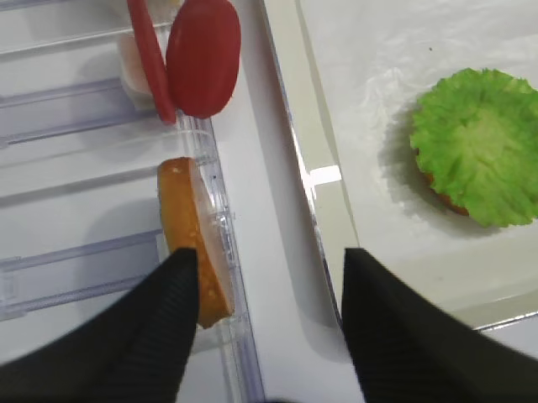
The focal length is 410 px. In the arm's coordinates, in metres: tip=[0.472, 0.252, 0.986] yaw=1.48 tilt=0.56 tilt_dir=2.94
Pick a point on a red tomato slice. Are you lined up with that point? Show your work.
Red tomato slice: at (204, 44)
Going straight down, the gripper lands at: (253, 265)
Offset right in the image ~ -0.033 m
Offset up in the image ~ 0.137 m
Image right, in the arm's axes = (cos(yaw), sin(yaw)) = (cos(1.48), sin(1.48)) = (0.091, 0.996)
Image up, in the arm's axes = (-sin(yaw), cos(yaw)) = (-0.996, 0.091)
Move = offset right * image right + offset up * image up = -0.033 * (0.091, 0.996) + 0.137 * (-0.996, 0.091) = (-0.139, -0.020) m
New position = tip + move = (0.472, 0.252) + (-0.139, -0.020) = (0.333, 0.232) m
Length of the move = sqrt((-0.139)**2 + (-0.020)**2) = 0.140 m
Lined up (within 0.02 m)? 0.140 >= 0.02, so no
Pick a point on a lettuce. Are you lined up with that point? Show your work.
Lettuce: at (475, 134)
Going straight down, the gripper lands at: (253, 265)
Offset right in the image ~ 0.158 m
Offset up in the image ~ 0.092 m
Image right, in the arm's axes = (cos(yaw), sin(yaw)) = (cos(1.48), sin(1.48)) = (0.091, 0.996)
Image up, in the arm's axes = (-sin(yaw), cos(yaw)) = (-0.996, 0.091)
Move = offset right * image right + offset up * image up = 0.158 * (0.091, 0.996) + 0.092 * (-0.996, 0.091) = (-0.077, 0.166) m
New position = tip + move = (0.472, 0.252) + (-0.077, 0.166) = (0.395, 0.418) m
Length of the move = sqrt((-0.077)**2 + 0.166**2) = 0.183 m
Lined up (within 0.02 m)? 0.183 >= 0.02, so no
